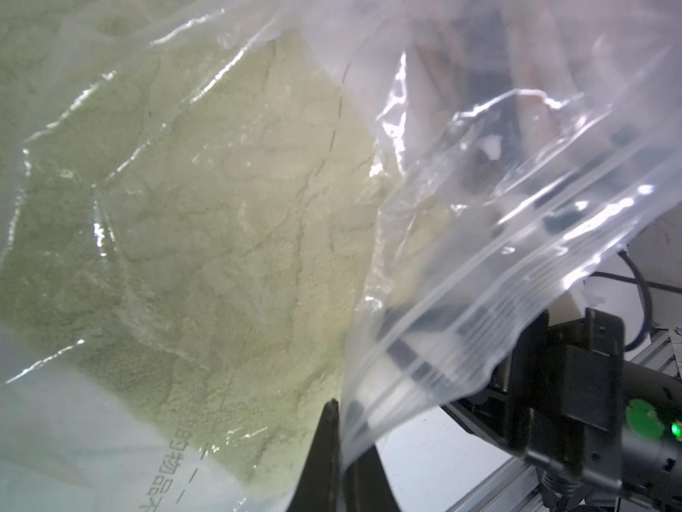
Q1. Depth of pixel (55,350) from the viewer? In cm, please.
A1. 14.6 centimetres

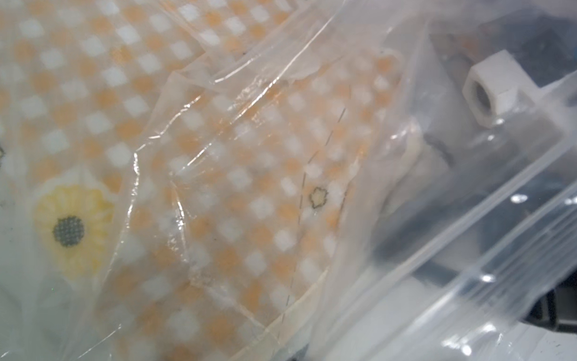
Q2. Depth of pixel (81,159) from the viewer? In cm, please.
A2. 22.2 centimetres

